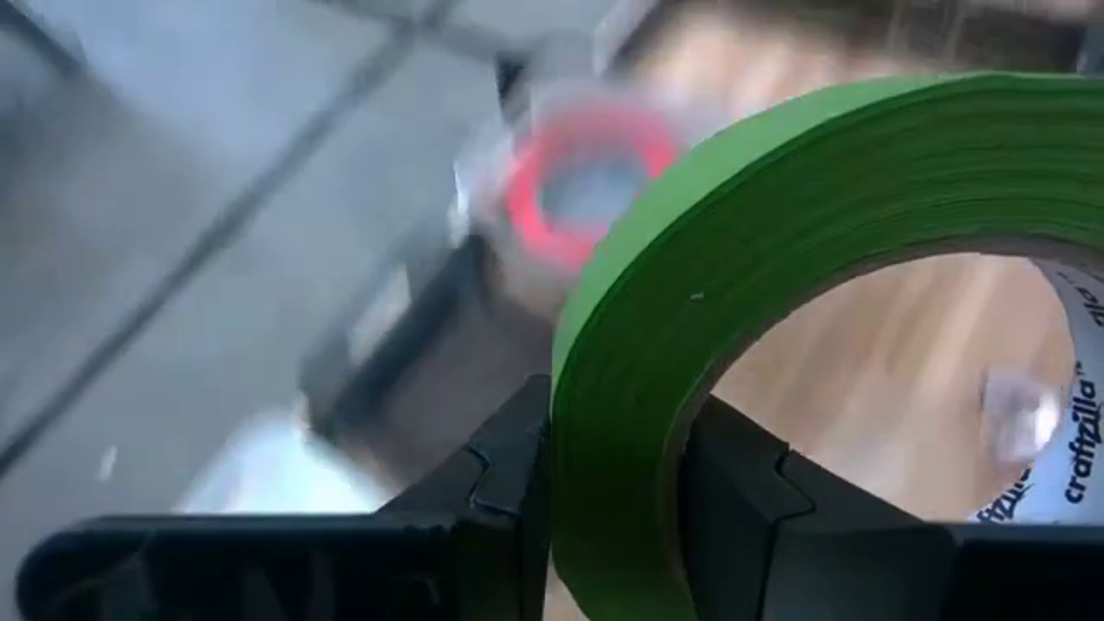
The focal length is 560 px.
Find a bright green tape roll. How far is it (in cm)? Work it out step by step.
Pixel: (894, 169)
Edge pixels: (554, 508), (1033, 76)
Span in the image = sqrt((1033 - 554)^2 + (508 - 76)^2) = 645 px
True span: about 8.2 cm
Distance = focal length * true span / span in the image = 560 * 8.2 / 645 = 7.1 cm
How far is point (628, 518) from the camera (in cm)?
8.4
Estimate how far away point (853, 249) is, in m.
0.071
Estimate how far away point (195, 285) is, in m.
1.662
